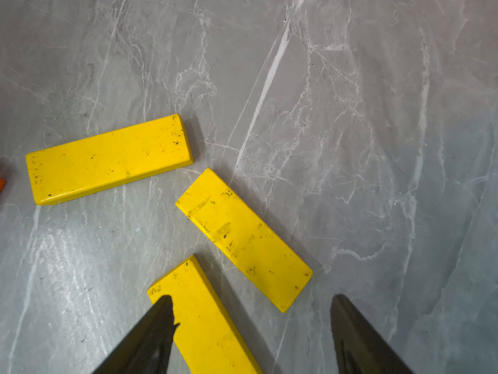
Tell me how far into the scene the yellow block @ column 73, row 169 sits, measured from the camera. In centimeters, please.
Close to 14.3 centimeters.

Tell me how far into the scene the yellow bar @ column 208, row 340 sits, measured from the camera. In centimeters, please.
Close to 14.0 centimeters.

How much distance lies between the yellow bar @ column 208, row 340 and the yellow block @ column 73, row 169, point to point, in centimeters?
Roughly 12.1 centimeters.

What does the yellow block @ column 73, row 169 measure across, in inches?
Just about 1.2 inches.

